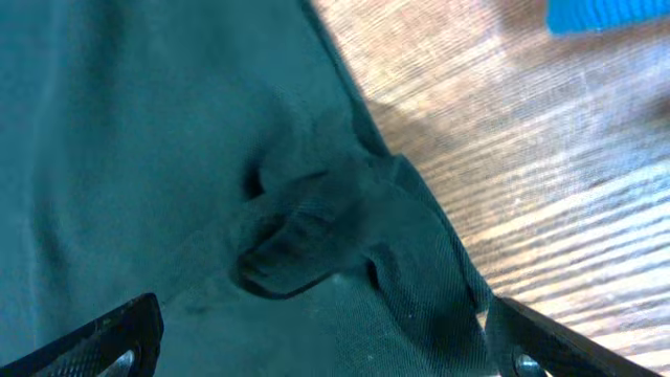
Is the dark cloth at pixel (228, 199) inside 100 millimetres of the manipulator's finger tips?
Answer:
yep
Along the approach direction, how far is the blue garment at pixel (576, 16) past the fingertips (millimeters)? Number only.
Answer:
15
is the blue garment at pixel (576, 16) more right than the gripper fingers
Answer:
yep
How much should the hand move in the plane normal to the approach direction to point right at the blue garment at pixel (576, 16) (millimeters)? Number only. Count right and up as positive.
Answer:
(56, 75)
